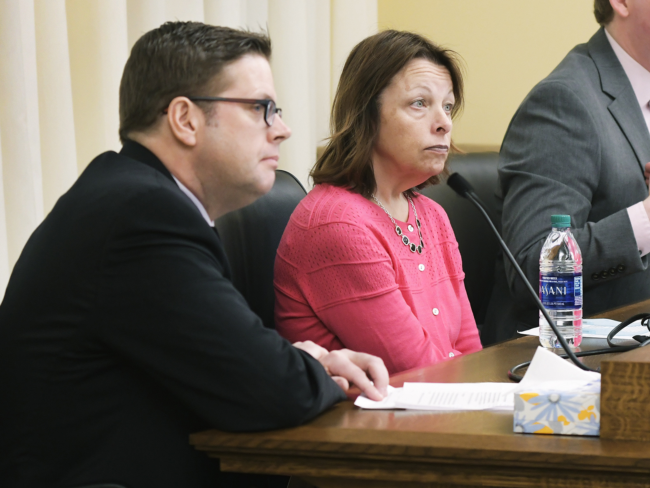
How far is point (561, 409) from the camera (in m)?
6.51
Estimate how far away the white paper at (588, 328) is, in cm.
726.0
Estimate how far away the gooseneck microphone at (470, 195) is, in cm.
707.8
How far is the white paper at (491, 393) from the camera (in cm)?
669.6
